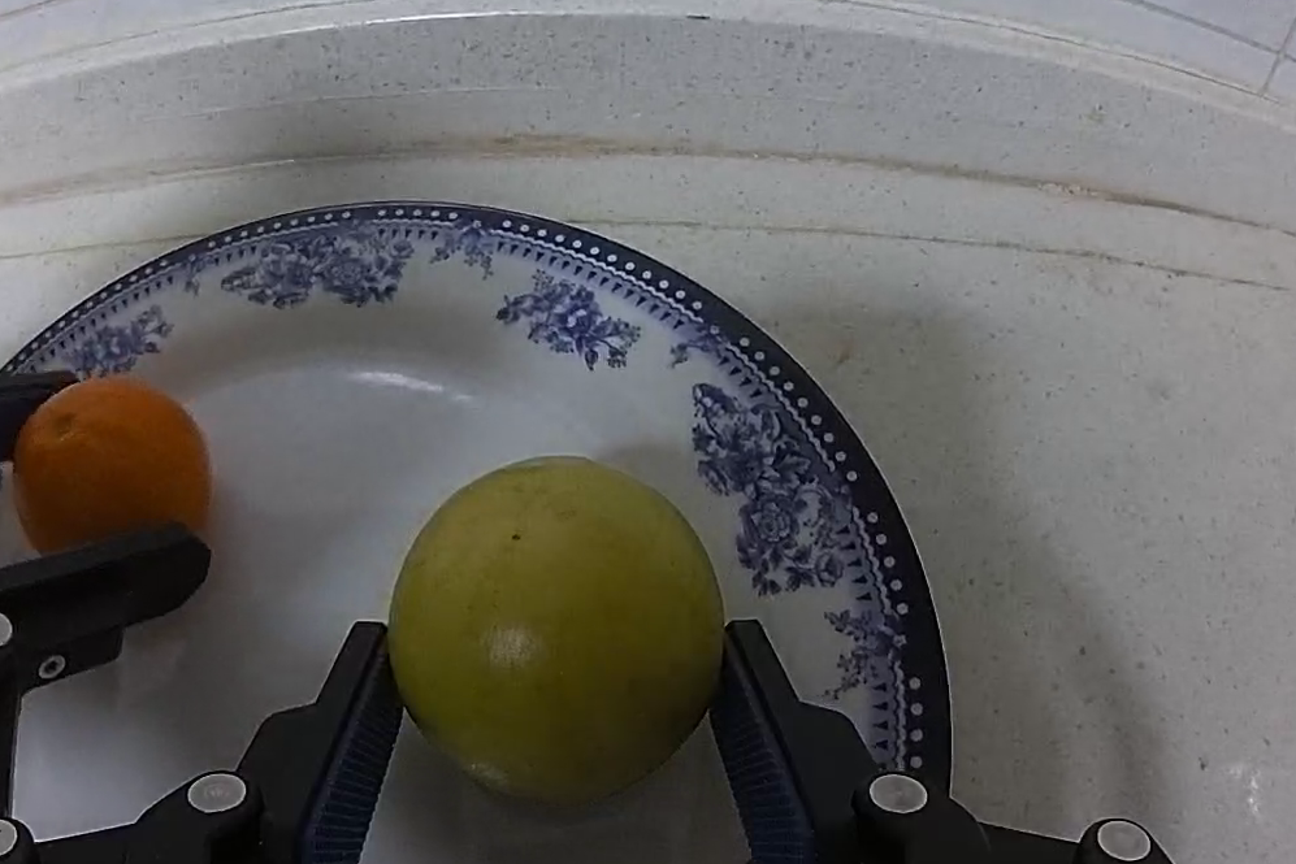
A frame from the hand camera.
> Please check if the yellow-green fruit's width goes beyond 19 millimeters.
Yes.
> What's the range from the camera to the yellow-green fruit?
92 millimeters.
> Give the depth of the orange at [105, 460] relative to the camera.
121 millimeters.
